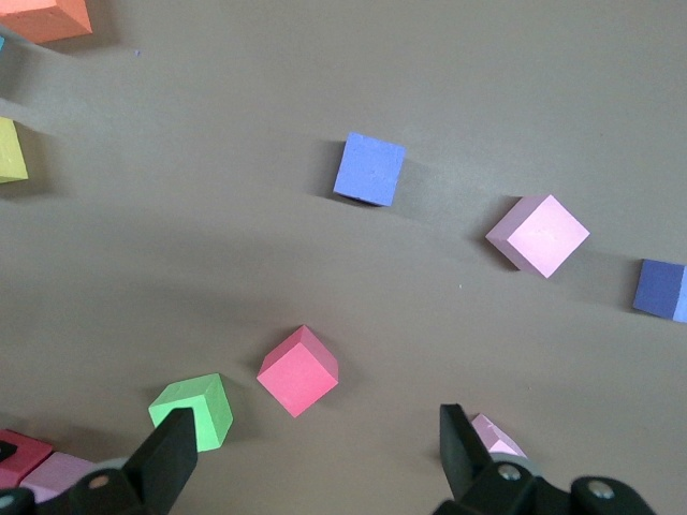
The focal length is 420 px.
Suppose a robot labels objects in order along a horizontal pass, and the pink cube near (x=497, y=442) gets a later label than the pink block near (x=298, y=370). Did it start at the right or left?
left
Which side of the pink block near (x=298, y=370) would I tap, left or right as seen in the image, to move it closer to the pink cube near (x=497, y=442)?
left
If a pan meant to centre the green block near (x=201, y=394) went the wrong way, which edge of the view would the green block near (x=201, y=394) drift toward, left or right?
left
